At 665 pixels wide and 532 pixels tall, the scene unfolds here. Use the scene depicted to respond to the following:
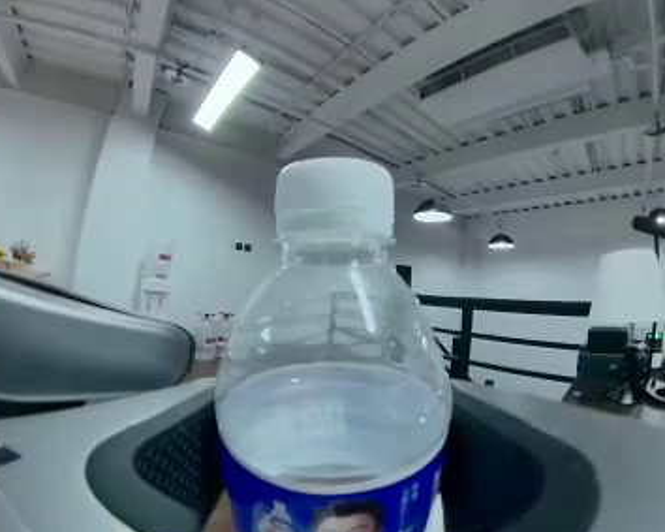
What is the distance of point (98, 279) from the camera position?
2359 mm

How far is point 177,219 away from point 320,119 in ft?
6.169

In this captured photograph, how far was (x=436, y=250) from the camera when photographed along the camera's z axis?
5262 mm

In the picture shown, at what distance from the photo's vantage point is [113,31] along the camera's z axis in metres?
1.539

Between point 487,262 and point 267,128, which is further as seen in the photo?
point 487,262

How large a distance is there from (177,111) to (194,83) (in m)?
0.545

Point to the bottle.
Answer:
(331, 472)

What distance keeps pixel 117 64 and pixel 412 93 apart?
291.0 cm

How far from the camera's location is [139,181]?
8.265 ft

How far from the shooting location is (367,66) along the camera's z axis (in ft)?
6.747

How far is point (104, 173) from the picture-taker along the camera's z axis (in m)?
2.301

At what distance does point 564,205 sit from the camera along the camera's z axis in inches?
154.68

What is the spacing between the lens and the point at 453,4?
1.337 meters

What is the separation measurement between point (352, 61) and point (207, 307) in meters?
2.924

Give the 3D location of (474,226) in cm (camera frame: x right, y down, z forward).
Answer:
(283.6, -75.2, 526.0)

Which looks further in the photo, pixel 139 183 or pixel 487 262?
pixel 487 262

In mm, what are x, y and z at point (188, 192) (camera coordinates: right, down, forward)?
(-1616, -798, 2907)

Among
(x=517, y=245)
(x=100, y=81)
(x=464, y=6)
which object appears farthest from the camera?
(x=517, y=245)
